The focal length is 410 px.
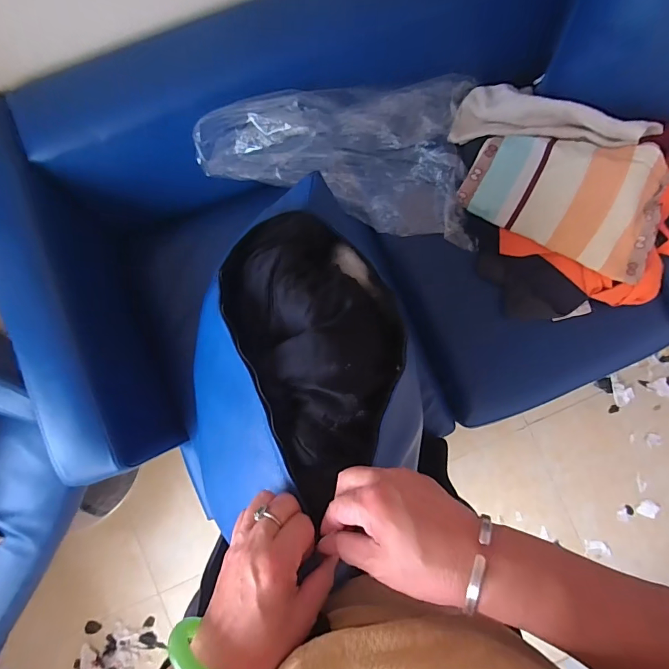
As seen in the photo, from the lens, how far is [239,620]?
0.27m

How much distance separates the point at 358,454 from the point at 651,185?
0.74 meters

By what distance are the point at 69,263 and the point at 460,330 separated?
2.385ft

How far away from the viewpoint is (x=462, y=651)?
256 millimetres

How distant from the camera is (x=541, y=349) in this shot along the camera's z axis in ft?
2.82

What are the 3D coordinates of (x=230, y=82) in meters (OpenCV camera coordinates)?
(-0.184, -0.445, 0.729)

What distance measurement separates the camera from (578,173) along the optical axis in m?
0.72

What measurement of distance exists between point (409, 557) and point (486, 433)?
1090mm

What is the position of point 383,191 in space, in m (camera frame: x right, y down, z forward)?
(0.104, -0.305, 0.879)

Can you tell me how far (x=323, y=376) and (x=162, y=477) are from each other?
3.531ft

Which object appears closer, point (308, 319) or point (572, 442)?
point (308, 319)

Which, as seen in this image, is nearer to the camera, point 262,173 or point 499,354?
point 262,173

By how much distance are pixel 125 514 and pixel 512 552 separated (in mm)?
1348

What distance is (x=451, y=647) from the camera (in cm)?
26.0

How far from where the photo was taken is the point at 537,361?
0.86 m

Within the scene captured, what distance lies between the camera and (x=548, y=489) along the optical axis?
1252mm

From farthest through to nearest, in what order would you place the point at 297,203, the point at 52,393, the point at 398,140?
the point at 398,140 > the point at 52,393 > the point at 297,203

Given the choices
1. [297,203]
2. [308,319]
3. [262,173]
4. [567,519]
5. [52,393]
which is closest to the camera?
[308,319]

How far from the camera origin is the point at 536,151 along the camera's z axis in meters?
0.76

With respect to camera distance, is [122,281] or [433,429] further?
[433,429]

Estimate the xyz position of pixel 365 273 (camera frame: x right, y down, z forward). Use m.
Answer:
(0.035, -0.070, 0.470)

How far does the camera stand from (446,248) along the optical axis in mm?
854

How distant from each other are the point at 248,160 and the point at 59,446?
0.54 meters
